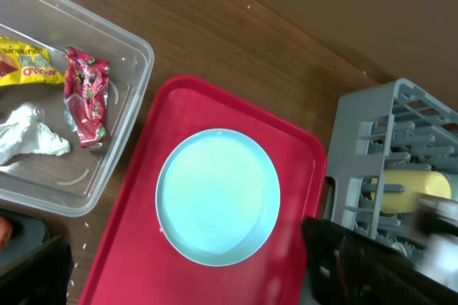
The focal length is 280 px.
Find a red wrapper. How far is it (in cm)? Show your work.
Location: (86, 73)
Endpoints: (82, 147), (87, 54)
Size in the image = √((87 - 82)² + (147 - 54)²) = 93 px
Real size ≈ 11.0 cm
Distance = focal length × real size / size in the image = 280 × 11.0 / 93 = 33.1 cm
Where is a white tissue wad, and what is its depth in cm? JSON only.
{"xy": [23, 135], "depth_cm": 29.9}
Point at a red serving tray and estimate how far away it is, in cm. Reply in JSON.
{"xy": [143, 274], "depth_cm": 34.5}
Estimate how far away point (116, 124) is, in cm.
35.6
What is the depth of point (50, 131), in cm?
31.4
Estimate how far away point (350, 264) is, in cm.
8.7
